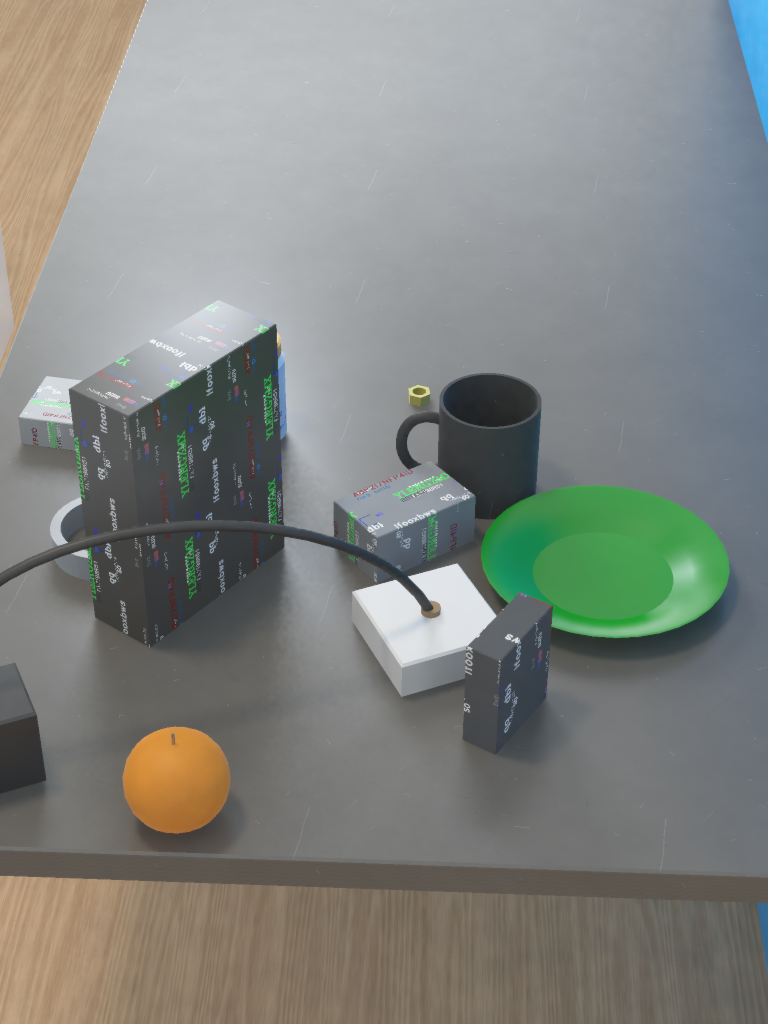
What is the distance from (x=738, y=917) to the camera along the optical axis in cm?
210.6

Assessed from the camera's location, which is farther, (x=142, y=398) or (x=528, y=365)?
(x=528, y=365)

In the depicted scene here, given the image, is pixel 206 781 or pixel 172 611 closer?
pixel 206 781

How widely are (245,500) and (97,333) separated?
427 mm

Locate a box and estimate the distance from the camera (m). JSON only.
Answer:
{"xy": [406, 518], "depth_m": 1.524}

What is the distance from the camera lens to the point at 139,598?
4.726ft

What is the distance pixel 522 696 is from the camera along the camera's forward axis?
4.513ft

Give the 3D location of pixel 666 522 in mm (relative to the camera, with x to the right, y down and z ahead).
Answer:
(239, 9, 1576)

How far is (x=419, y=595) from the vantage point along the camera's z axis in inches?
56.26

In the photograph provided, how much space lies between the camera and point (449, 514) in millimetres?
1542

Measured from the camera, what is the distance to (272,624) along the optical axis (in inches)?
58.64

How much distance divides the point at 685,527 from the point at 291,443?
36.9 centimetres

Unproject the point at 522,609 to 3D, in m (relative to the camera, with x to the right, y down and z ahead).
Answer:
(0.101, 0.071, 1.361)

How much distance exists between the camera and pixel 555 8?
2.536 m

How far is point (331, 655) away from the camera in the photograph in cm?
146.0

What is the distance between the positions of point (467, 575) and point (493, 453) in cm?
10.6

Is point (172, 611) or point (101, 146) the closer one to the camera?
point (172, 611)

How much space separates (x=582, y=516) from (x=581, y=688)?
0.684 feet
